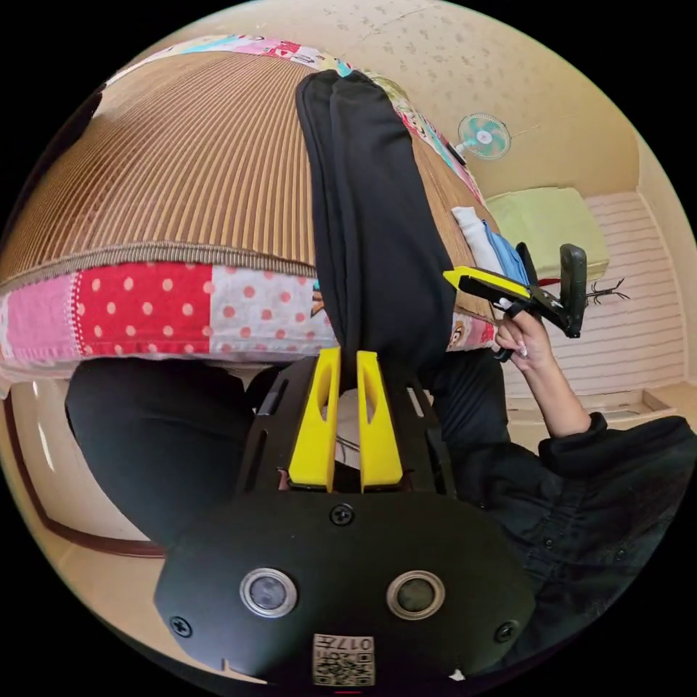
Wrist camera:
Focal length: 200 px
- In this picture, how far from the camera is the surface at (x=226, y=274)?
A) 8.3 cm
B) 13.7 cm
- B) 13.7 cm
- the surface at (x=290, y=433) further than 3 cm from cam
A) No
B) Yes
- B) Yes
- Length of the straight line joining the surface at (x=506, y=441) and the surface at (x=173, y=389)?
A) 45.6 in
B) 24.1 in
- B) 24.1 in
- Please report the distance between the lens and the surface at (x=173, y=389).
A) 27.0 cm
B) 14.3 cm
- B) 14.3 cm
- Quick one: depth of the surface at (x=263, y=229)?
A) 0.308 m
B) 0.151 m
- B) 0.151 m
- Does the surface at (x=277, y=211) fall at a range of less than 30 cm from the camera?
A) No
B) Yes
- B) Yes
